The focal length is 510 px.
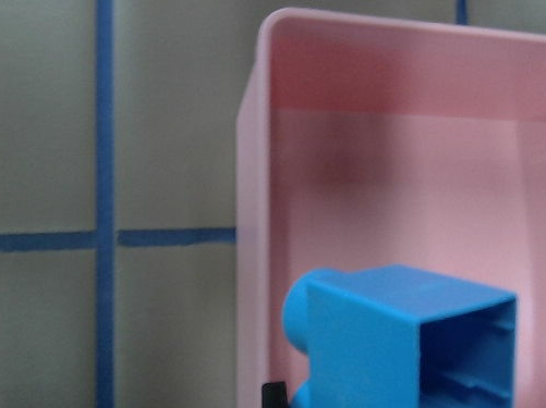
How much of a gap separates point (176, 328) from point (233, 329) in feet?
0.114

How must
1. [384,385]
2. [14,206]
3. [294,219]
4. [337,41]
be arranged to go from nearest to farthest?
[384,385] → [337,41] → [14,206] → [294,219]

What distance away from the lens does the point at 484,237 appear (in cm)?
35.4

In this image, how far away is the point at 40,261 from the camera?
286mm

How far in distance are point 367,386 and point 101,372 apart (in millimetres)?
217

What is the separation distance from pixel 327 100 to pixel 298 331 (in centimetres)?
20.3

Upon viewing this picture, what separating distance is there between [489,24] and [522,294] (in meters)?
0.200

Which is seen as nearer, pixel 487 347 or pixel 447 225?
pixel 487 347

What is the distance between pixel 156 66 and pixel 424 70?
160 mm

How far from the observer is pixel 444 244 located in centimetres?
34.5

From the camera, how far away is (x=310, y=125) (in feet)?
1.093

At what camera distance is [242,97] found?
328mm

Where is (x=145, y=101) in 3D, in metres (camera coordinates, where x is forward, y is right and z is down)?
(0.313, -0.078, -0.062)

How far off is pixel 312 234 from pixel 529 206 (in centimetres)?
16.7

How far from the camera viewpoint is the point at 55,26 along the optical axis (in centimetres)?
30.6

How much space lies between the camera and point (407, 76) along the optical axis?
29.5 cm

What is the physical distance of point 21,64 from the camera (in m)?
0.298

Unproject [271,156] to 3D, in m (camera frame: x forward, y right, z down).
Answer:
(0.324, -0.001, -0.030)

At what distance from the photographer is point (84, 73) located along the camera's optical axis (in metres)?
0.306

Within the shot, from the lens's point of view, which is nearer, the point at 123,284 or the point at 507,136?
the point at 123,284

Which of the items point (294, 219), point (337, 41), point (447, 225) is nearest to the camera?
point (337, 41)

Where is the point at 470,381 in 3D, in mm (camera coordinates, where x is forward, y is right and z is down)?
(130, 52, 47)

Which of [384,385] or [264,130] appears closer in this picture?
[384,385]
